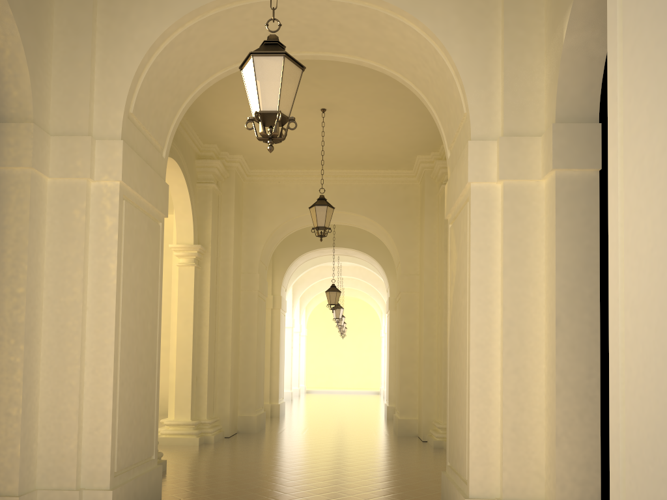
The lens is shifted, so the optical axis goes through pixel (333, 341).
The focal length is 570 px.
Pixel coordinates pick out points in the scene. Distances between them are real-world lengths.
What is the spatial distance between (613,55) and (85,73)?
5.22 metres

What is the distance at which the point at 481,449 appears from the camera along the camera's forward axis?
5644mm

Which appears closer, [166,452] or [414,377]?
[166,452]

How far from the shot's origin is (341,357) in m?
40.9

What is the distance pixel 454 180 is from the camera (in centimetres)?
653

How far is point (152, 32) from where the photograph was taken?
595 cm

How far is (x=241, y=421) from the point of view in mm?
14199

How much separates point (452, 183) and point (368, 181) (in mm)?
8002

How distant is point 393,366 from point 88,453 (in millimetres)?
13625

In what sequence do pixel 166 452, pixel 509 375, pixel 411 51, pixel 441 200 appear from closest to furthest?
1. pixel 509 375
2. pixel 411 51
3. pixel 166 452
4. pixel 441 200

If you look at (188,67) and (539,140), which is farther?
(188,67)

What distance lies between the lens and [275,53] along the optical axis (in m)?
4.10

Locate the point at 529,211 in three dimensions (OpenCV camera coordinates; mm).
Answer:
(1939, -1274, 5631)

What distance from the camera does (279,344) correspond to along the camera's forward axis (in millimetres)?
18820

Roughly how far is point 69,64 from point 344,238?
13402 mm

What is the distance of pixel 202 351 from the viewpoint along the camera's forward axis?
12.6 m

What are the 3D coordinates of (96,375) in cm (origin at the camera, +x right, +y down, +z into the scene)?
(-242, 36, 581)

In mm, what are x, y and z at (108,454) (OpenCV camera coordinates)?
(-2276, 1152, 5770)

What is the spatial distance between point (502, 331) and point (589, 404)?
40.6 inches

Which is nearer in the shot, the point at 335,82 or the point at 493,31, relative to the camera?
the point at 493,31

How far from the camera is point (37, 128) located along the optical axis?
555 centimetres

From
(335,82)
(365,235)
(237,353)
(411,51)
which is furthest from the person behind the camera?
(365,235)

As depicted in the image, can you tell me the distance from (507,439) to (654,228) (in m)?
3.64
